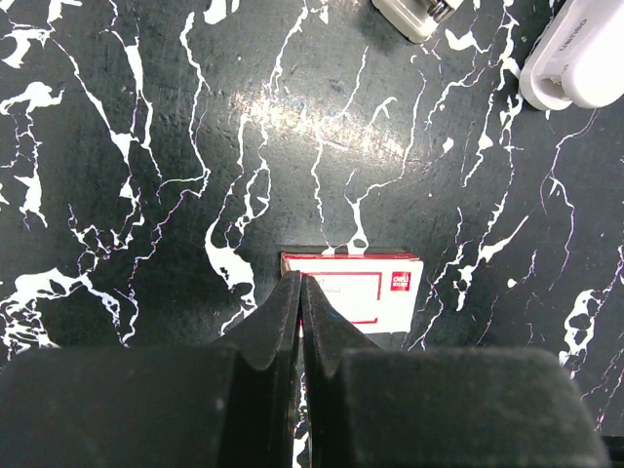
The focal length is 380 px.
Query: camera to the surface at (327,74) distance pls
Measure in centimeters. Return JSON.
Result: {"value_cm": 17.0}
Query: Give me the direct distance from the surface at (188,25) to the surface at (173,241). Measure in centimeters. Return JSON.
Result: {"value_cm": 9.0}
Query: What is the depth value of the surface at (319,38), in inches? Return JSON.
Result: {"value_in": 6.5}
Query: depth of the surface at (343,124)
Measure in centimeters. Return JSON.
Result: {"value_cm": 17.6}
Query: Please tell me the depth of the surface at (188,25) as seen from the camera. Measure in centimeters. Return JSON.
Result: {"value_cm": 15.4}
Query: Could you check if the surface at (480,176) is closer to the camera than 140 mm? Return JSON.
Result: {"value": false}
